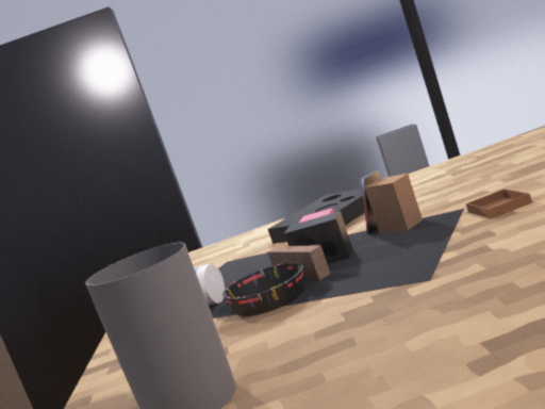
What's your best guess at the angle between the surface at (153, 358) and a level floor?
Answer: 89°.
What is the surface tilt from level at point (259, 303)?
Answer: 74°.
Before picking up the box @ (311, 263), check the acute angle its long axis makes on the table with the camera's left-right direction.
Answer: 53°.
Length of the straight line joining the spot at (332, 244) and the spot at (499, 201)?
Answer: 268 mm.
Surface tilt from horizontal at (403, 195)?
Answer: 90°.
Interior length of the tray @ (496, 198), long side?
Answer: 72 mm.
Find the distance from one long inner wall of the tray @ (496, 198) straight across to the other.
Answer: 64 mm.
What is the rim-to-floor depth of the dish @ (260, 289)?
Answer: 28 mm.
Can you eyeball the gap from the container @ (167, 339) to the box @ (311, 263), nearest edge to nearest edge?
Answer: 260 mm.
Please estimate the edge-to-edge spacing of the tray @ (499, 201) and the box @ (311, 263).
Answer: 245 mm.
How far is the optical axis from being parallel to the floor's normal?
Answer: 81°.
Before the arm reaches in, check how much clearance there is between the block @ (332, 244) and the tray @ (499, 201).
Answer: 189 mm.
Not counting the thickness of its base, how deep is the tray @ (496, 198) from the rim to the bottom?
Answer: 13 mm.
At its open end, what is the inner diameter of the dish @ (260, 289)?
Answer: 115 mm.
